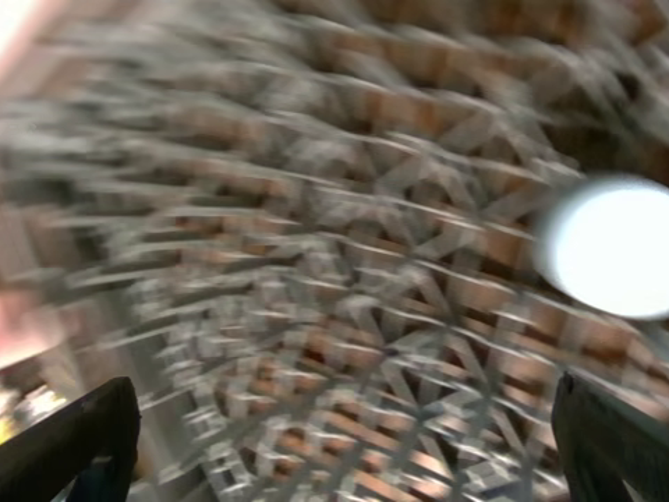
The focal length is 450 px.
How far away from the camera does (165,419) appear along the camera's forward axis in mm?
400

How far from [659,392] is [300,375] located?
245mm

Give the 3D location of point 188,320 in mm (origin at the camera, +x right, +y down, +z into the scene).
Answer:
(-130, 62, 409)

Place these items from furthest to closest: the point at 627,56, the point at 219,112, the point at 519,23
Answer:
the point at 219,112 → the point at 519,23 → the point at 627,56

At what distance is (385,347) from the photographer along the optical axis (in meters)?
0.33

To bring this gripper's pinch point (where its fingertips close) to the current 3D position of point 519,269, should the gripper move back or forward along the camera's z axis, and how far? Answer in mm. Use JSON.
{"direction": "forward", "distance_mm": 194}

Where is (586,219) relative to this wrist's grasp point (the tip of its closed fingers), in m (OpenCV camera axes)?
(0.105, -0.048, 0.095)

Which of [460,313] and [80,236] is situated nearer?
[460,313]

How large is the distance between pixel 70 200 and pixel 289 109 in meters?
0.24

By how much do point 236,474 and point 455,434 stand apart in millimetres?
204

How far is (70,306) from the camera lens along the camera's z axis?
1.272ft

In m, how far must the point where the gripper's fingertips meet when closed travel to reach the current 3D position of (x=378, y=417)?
0.26

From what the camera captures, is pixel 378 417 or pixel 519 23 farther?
pixel 378 417

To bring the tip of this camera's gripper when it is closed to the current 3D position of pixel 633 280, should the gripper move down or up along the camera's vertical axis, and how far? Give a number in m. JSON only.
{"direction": "up", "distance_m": 0.022}

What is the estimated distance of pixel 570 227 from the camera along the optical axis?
19.3 cm

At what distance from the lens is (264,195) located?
1.212ft

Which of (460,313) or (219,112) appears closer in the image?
(460,313)

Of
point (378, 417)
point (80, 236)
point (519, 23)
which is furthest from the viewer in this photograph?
point (80, 236)

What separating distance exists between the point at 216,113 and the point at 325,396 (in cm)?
24.9

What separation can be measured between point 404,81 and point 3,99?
31.9 cm

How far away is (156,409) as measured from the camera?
39.9 cm

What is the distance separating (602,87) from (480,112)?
7.1 centimetres

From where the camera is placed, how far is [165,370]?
422mm

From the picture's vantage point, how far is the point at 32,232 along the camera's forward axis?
394 mm

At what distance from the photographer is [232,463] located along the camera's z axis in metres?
0.40

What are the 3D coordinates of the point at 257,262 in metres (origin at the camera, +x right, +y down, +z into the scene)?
(-0.063, 0.010, 0.375)

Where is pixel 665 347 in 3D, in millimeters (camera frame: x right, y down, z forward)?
(192, 56, 254)
